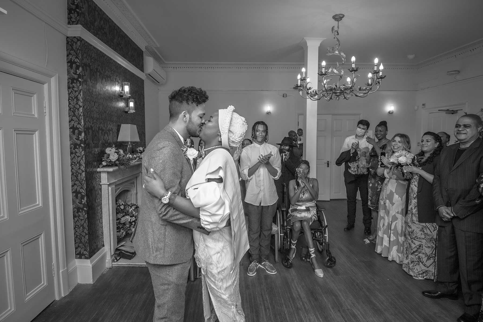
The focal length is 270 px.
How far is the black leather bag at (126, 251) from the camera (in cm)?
346.3
